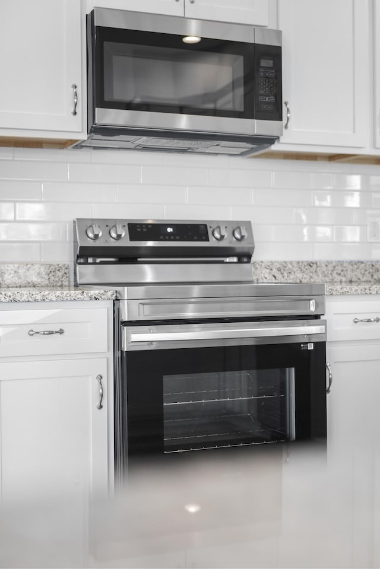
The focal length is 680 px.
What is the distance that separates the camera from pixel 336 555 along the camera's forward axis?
44.8 inches

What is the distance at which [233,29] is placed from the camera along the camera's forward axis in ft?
9.07

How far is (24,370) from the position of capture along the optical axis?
2.27 m

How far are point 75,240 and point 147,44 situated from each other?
33.2 inches

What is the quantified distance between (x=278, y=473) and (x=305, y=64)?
1698mm

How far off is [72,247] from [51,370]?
2.43ft

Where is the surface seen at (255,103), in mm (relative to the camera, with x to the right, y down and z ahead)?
(269, -749, 2791)

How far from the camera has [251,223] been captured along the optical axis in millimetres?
3146

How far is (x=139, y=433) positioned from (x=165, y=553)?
114cm

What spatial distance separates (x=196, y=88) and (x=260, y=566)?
205 centimetres

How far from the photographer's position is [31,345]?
7.47 ft

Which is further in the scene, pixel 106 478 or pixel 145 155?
pixel 145 155

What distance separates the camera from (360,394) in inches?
107

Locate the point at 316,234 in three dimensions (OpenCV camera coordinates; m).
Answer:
(0.62, -0.24, 3.28)

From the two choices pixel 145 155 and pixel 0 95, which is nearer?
pixel 0 95

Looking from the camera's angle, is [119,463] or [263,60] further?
[263,60]

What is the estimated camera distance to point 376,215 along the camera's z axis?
134 inches

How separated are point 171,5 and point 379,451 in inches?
76.8

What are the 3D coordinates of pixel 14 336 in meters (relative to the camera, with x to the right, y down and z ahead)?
(-0.59, 0.17, 2.26)

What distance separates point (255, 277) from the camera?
3117 mm

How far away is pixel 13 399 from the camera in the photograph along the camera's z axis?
226 centimetres
